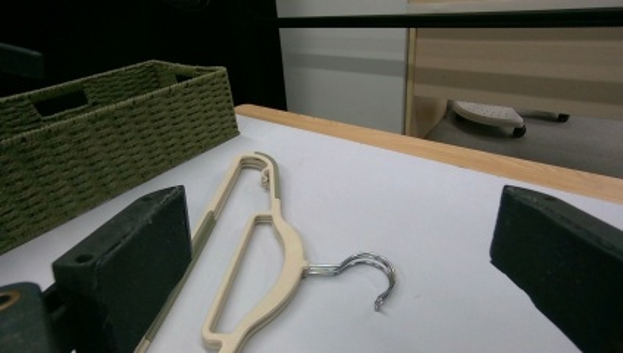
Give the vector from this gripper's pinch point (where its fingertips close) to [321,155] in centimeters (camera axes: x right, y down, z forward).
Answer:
(0.7, -3.9, 38.2)

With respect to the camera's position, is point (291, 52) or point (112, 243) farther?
point (291, 52)

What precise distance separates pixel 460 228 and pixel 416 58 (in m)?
1.299

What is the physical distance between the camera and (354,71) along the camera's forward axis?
162.2 centimetres

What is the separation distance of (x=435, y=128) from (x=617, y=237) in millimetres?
1988

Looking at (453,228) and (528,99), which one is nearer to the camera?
(453,228)

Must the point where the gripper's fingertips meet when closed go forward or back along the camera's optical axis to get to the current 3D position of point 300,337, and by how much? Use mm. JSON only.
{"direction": "forward", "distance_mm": 135}

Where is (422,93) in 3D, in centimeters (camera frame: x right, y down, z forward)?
(52.4, -38.9, 149.8)

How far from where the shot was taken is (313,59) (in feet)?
5.682

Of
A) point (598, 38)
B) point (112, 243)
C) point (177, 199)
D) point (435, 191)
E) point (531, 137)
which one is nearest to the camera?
point (112, 243)

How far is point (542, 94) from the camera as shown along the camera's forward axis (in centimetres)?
121.3

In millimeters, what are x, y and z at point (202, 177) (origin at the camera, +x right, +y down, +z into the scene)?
(-162, 2, 475)

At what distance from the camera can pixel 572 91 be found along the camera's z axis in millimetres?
1156

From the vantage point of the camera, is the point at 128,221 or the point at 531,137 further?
the point at 531,137

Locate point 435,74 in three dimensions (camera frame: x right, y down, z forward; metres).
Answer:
(0.557, -0.455, 1.421)

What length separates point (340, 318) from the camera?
0.258m

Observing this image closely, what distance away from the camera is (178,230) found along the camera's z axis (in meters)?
0.087

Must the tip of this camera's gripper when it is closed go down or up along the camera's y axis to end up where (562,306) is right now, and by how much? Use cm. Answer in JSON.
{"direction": "down", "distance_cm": 2.2}

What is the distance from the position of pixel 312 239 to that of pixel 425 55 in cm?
133.0

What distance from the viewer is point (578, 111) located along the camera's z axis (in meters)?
1.171

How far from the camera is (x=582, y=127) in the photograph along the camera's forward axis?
1.734 meters

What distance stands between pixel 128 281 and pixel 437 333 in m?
0.238

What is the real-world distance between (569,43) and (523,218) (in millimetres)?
1400

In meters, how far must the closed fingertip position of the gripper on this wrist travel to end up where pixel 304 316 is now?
0.186

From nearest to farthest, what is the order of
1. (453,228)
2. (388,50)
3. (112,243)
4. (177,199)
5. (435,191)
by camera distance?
(112,243)
(177,199)
(453,228)
(435,191)
(388,50)

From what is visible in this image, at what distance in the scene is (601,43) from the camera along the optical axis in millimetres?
1047

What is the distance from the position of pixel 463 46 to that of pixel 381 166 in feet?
3.710
